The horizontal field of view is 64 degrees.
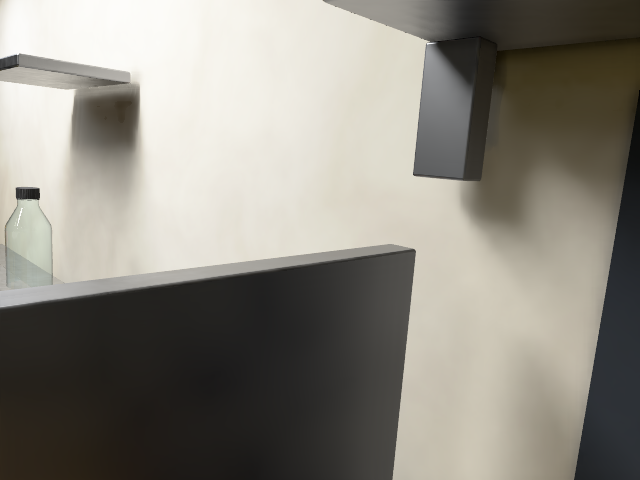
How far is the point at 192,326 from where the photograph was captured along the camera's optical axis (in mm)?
490

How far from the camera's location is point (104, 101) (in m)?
1.99

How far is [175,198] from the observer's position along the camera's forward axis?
1.66 metres

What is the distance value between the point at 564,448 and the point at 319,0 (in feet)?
3.34

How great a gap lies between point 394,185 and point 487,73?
301 millimetres

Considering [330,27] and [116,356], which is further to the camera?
[330,27]

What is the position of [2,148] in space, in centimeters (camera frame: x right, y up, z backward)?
(-190.9, 55.0, -306.1)

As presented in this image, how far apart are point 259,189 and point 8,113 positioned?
234.2cm

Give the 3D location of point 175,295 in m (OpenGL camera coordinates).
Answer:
(-0.134, -0.051, -0.472)

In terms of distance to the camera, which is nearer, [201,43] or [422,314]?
[422,314]

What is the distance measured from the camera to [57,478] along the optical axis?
42.2cm

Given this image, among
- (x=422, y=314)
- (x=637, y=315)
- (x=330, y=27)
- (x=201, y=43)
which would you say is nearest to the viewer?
(x=637, y=315)

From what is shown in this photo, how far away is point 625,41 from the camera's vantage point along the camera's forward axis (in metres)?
0.73

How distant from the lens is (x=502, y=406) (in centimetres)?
90.3

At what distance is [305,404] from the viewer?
62.6 centimetres

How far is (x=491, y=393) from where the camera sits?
0.92 meters

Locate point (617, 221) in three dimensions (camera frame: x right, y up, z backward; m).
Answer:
(0.433, 0.027, -0.741)

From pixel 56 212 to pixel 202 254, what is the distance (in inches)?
51.07

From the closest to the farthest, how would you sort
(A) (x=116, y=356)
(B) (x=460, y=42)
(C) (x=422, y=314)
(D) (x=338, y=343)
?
(A) (x=116, y=356) < (D) (x=338, y=343) < (B) (x=460, y=42) < (C) (x=422, y=314)

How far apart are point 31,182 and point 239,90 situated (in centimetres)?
187.6

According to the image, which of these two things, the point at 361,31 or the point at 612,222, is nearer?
the point at 612,222

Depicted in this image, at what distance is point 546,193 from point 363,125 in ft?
1.35

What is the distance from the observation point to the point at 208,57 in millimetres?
1471
